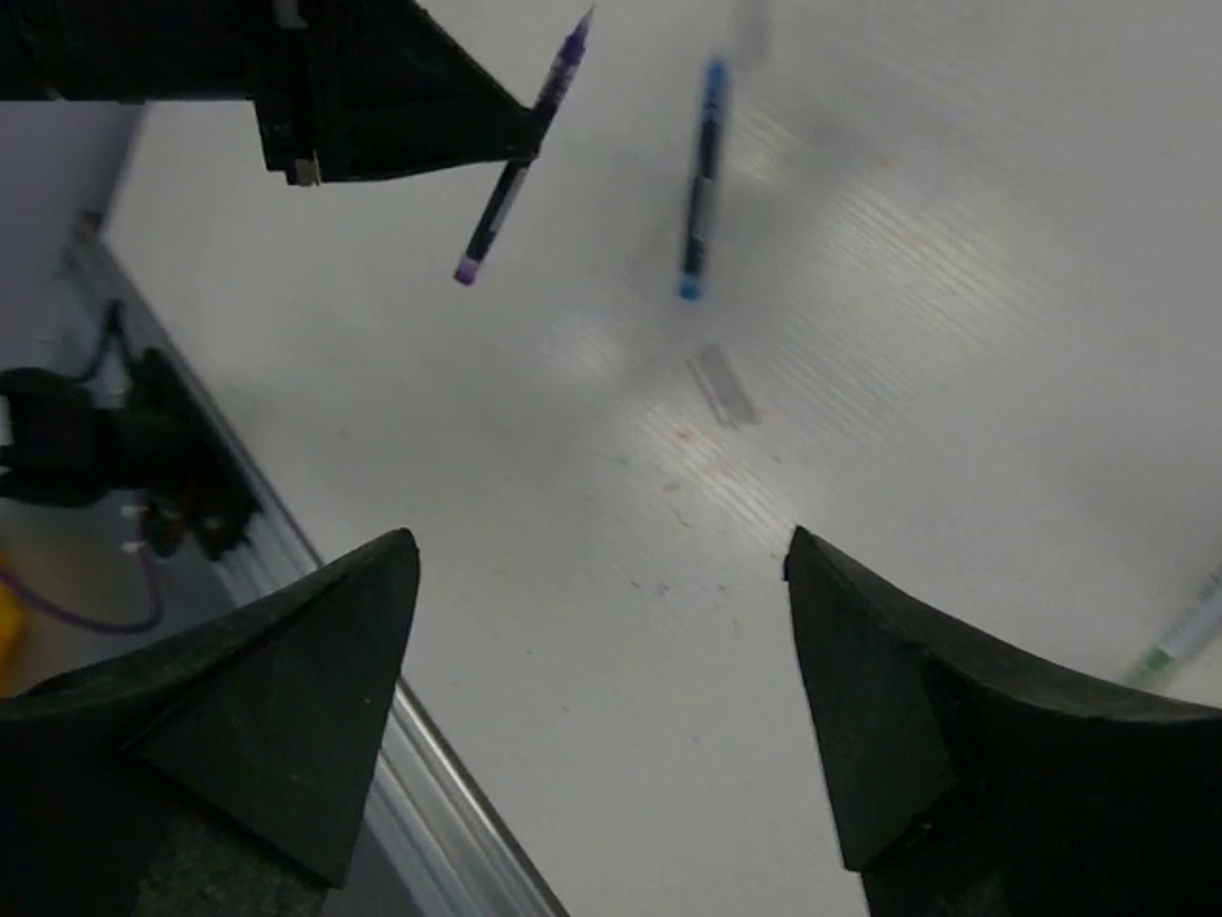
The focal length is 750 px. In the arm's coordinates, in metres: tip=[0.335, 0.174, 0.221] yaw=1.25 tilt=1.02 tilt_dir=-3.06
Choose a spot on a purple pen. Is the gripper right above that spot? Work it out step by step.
Purple pen: pixel (510, 172)
Going straight down, the gripper lands at: (874, 509)
Offset right in the picture: about -0.116 m
Offset up in the picture: about 0.136 m
Picture right, in the arm's axes = (cos(yaw), sin(yaw)) = (cos(1.25), sin(1.25)) = (0.315, 0.949)
Picture up, in the arm's axes = (-sin(yaw), cos(yaw)) = (-0.949, 0.315)
Move = offset right * picture right + offset up * picture up = -0.116 * (0.315, 0.949) + 0.136 * (-0.949, 0.315) = (-0.166, -0.067) m
New position = tip + move = (0.335, 0.174) + (-0.166, -0.067) = (0.169, 0.107) m
Distance to move = sqrt((-0.166)^2 + (-0.067)^2) = 0.179 m
Lined up (within 0.02 m)? 0.179 >= 0.02, so no
